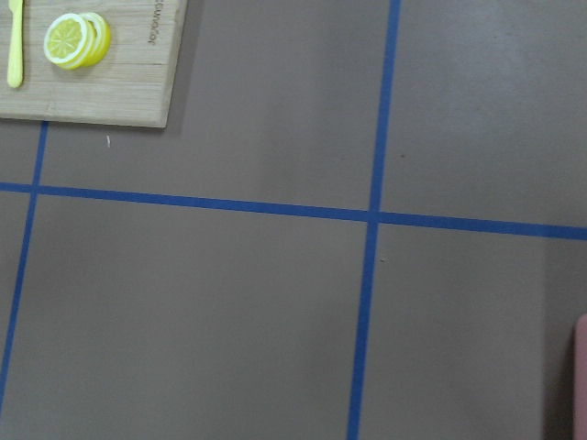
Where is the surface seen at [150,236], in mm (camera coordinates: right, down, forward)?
(-150, 18, 443)

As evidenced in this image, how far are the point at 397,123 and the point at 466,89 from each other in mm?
65

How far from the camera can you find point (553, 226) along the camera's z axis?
0.342 m

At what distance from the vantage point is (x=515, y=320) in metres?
0.341

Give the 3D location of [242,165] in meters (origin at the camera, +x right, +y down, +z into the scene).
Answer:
(-0.052, -0.053, 0.423)

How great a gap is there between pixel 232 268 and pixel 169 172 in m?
0.124

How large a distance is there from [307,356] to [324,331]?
0.027 m

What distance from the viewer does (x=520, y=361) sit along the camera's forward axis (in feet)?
1.102

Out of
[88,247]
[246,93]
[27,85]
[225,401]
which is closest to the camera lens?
[225,401]

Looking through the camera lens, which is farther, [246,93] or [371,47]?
[246,93]

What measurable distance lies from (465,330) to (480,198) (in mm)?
111

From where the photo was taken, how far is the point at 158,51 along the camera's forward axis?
45.0cm

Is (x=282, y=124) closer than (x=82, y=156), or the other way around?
(x=282, y=124)

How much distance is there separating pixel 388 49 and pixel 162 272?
311mm

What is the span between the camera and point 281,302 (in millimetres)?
396

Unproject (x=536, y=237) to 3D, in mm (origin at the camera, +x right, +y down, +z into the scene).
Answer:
(196, 16, 344)

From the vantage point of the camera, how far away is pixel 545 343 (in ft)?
1.091

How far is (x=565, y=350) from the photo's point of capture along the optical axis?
1.076 ft

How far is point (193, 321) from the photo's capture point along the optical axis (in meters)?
0.419

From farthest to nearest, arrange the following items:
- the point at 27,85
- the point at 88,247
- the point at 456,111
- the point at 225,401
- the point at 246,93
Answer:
the point at 27,85 → the point at 88,247 → the point at 246,93 → the point at 225,401 → the point at 456,111

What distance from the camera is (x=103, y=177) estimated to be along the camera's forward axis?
18.43 inches

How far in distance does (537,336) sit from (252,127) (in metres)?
0.312
